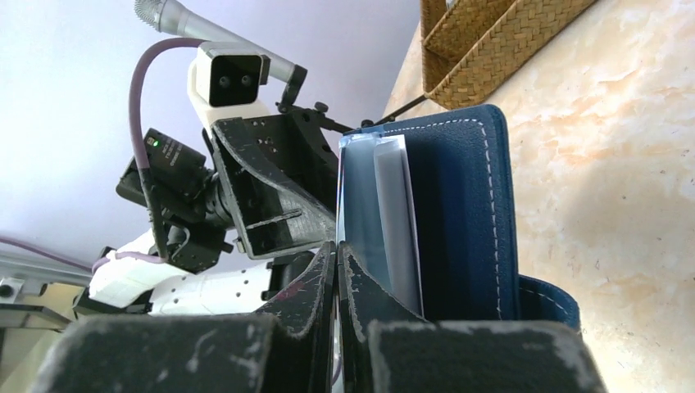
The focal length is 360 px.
Operator: what depth is the spot at pixel [52, 206] at
No need to be exact.
Robot: approx. 68 centimeters
Operator: Quick one: the spot at pixel [665, 70] nearer the lens than the spot at pixel [282, 268]? (yes/no)
Robot: yes
Operator: The spot at pixel [543, 277] — depth? No need to be exact.
Robot: approx. 28 centimeters
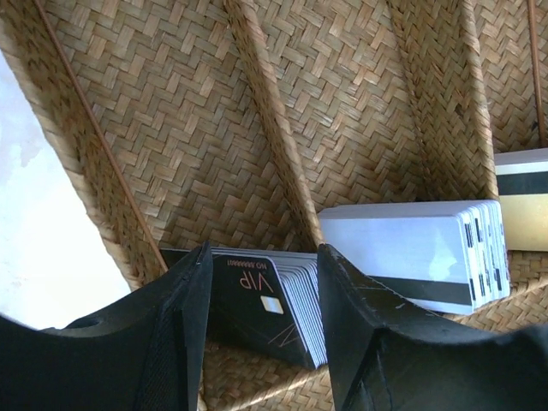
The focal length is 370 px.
Operator: what depth is the spot at pixel [28, 140] at
No need to be exact.
Robot: approx. 19 centimeters
Operator: Quick one: the spot at pixel [352, 83] nearer the lens than the spot at pixel [398, 319]? (yes/no)
Robot: no
Operator: The spot at pixel [463, 148] — depth? No need to be exact.
Robot: approx. 18 centimeters
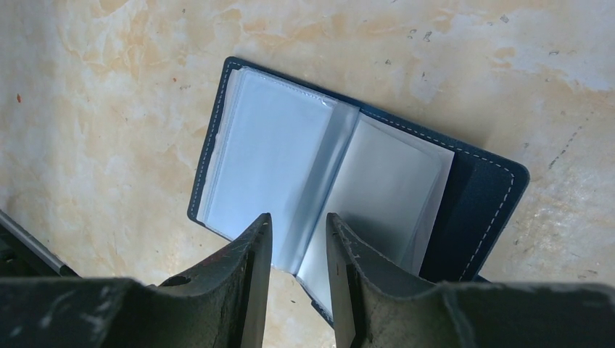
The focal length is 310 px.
Operator: what depth is the spot at pixel [574, 271] at
No need to be exact.
Robot: approx. 13 centimeters
Operator: Quick one: the spot at pixel [69, 85] nearer the lens than the spot at pixel [391, 159]? (yes/no)
Robot: no
Operator: The spot at pixel [69, 54] — depth? No need to be exact.
Robot: approx. 24 centimeters
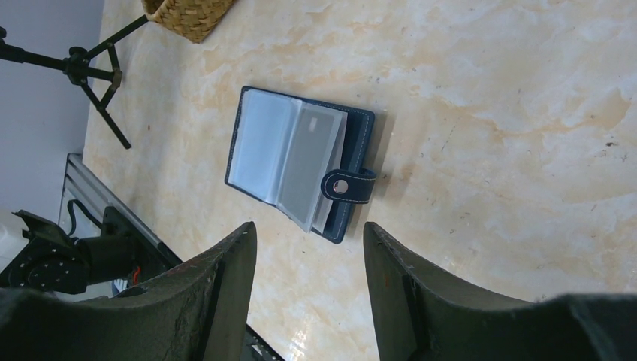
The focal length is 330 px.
Operator: what depth is the spot at pixel [323, 14] at
No need to be exact.
Robot: approx. 28 centimeters
Operator: Quick one: the spot at pixel [528, 227] nearer the lens than the spot at pixel [133, 57]? (yes/no)
Robot: yes
Operator: The spot at pixel [451, 198] — depth? No need to be exact.
Robot: approx. 22 centimeters
